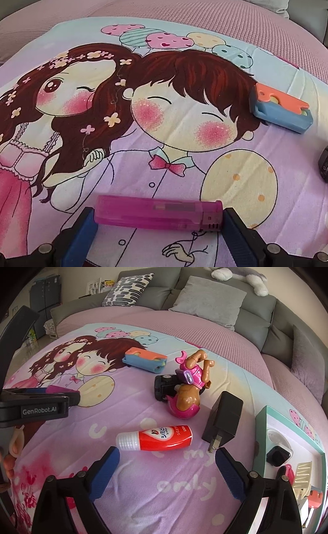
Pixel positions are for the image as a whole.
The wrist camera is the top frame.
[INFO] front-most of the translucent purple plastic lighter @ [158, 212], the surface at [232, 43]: translucent purple plastic lighter @ [158, 212]
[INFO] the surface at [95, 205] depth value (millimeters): 106
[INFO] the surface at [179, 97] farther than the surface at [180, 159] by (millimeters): 30
